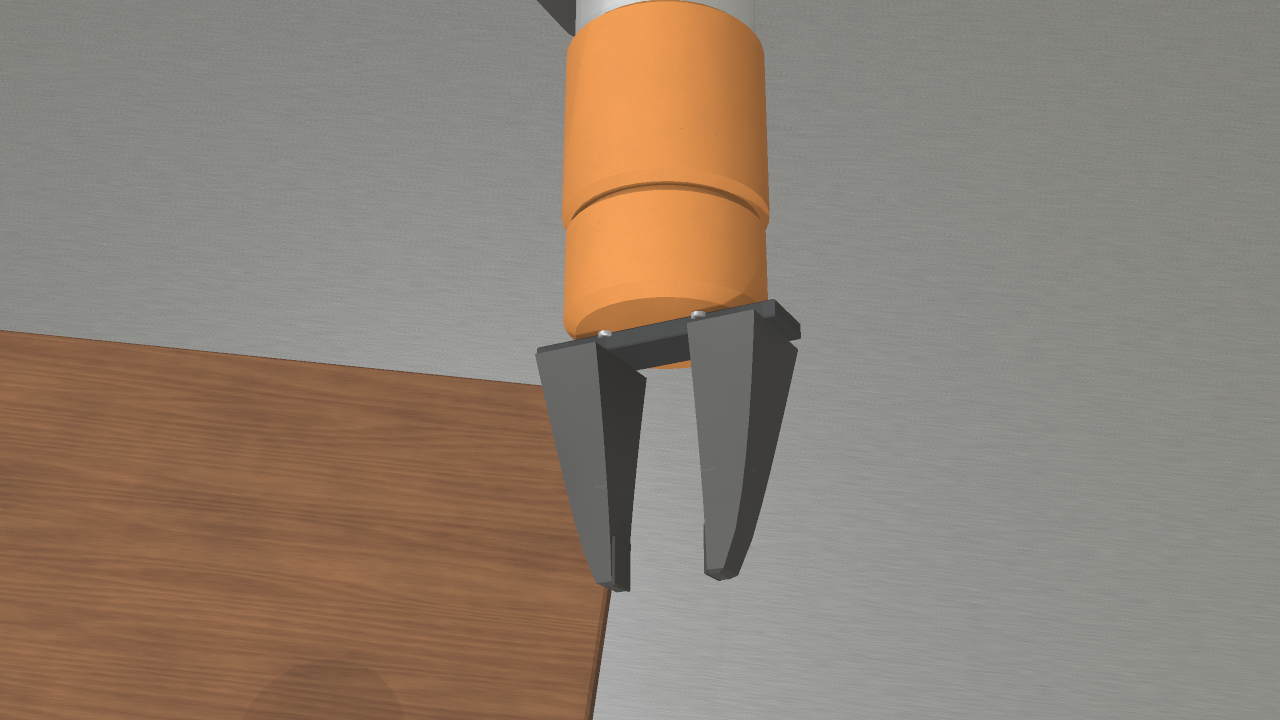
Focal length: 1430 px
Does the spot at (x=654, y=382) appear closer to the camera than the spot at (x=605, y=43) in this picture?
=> no
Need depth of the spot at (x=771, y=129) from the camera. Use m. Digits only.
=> 1.78
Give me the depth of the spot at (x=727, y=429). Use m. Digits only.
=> 0.44
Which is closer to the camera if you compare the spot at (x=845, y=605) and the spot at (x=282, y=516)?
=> spot at (x=282, y=516)
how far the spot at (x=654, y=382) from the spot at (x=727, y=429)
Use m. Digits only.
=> 1.14
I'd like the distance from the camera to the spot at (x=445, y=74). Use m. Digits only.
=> 1.83
